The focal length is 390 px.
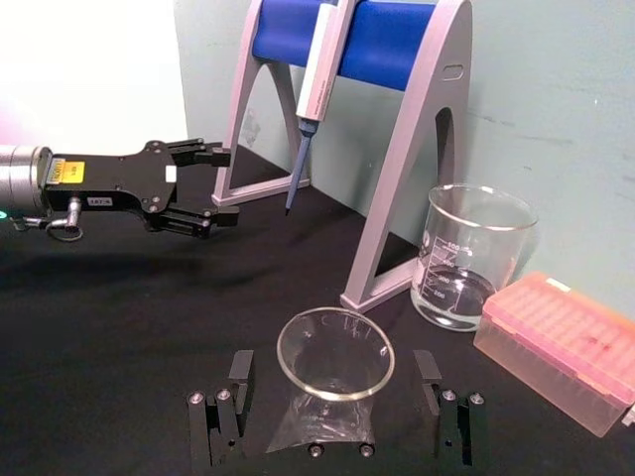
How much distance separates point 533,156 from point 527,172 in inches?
0.63

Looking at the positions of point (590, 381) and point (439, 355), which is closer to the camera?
point (590, 381)

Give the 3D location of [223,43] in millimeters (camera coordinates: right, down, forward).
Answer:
(-180, -386, 767)

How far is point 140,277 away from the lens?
16.17 inches

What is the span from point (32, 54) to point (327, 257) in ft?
2.65

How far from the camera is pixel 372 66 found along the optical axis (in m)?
0.35

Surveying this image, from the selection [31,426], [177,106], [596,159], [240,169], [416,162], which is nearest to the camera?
[31,426]

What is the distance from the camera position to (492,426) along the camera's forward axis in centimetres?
28.8

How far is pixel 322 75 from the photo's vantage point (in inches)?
14.54

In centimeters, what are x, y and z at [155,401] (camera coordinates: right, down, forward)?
(-11.8, 12.0, 28.6)

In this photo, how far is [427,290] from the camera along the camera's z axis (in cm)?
37.3

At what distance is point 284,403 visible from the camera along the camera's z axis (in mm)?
291

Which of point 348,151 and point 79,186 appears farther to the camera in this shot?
point 348,151

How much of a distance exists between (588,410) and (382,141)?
35.6cm

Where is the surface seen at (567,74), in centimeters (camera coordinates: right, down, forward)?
(21.0, -13.6, 32.2)

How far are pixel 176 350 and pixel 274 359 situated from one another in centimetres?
8.3

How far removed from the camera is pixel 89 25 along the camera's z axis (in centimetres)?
83.9

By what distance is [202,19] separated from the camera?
2.655 ft

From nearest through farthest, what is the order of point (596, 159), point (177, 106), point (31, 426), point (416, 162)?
point (31, 426) < point (596, 159) < point (416, 162) < point (177, 106)

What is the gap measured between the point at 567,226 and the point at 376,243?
0.18 metres

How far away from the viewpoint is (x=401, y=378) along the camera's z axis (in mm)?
321

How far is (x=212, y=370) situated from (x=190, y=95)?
2.760ft

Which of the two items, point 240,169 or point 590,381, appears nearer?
point 590,381
